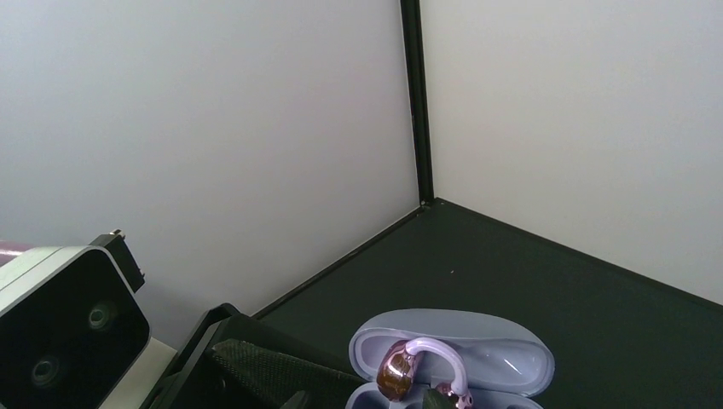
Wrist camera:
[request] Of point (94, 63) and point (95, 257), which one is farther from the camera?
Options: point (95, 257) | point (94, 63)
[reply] point (94, 63)
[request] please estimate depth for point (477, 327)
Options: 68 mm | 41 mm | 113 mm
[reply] 113 mm
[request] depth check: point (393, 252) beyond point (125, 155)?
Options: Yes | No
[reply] Yes
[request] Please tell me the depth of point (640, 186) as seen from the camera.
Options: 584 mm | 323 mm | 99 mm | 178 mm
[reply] 584 mm
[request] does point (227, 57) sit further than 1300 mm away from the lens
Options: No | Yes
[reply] No
